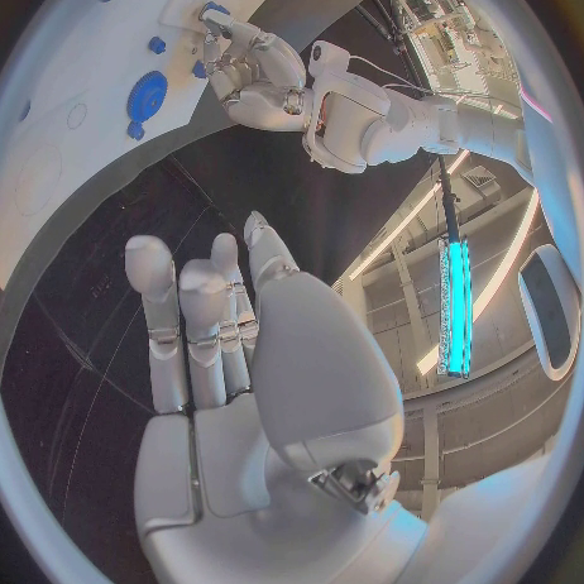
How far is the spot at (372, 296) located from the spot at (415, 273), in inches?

35.8 inches

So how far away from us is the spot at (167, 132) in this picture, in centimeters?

21.2 centimeters

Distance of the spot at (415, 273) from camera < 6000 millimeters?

yes

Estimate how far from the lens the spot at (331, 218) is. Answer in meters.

1.163 meters

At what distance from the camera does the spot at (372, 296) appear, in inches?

125.5 inches

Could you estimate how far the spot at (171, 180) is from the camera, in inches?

24.7 inches

